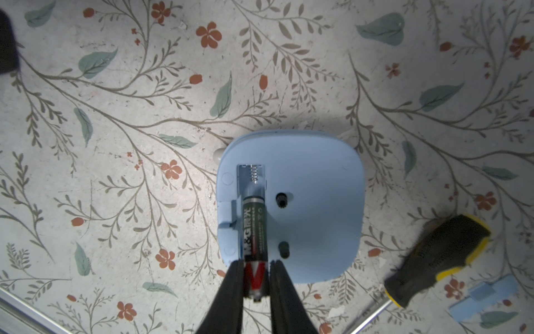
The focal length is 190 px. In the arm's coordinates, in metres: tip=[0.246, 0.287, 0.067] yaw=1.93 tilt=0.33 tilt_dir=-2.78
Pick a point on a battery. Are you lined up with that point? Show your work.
Battery: pixel (253, 231)
Spot straight below the gripper: (260, 270)
Error right in the image ≈ -0.004 m
Error up in the image ≈ 0.015 m
Image right, in the arm's axes = (cos(yaw), sin(yaw)) = (cos(1.93), sin(1.93)) = (-0.352, 0.936)
Image up, in the arm's axes = (-sin(yaw), cos(yaw)) = (-0.936, -0.352)
Move = error right × image right + error up × image up = -0.004 × (-0.352, 0.936) + 0.015 × (-0.936, -0.352) = (-0.013, -0.009) m
Target = tip + move = (0.246, 0.287) + (-0.013, -0.009) = (0.233, 0.278) m
Length of the move = √((-0.013)² + (-0.009)²) = 0.016 m
Lined up (within 0.02 m)? 0.016 < 0.02, so yes
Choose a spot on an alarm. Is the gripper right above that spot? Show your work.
Alarm: pixel (317, 202)
Spot straight below the gripper: (260, 270)
Error right in the image ≈ 0.033 m
Error up in the image ≈ 0.027 m
Image right, in the arm's axes = (cos(yaw), sin(yaw)) = (cos(1.93), sin(1.93)) = (-0.352, 0.936)
Image up, in the arm's axes = (-sin(yaw), cos(yaw)) = (-0.936, -0.352)
Move = error right × image right + error up × image up = 0.033 × (-0.352, 0.936) + 0.027 × (-0.936, -0.352) = (-0.037, 0.021) m
Target = tip + move = (0.246, 0.287) + (-0.037, 0.021) = (0.209, 0.308) m
Length of the move = √((-0.037)² + 0.021²) = 0.043 m
Lined up (within 0.02 m)? 0.043 ≥ 0.02, so no
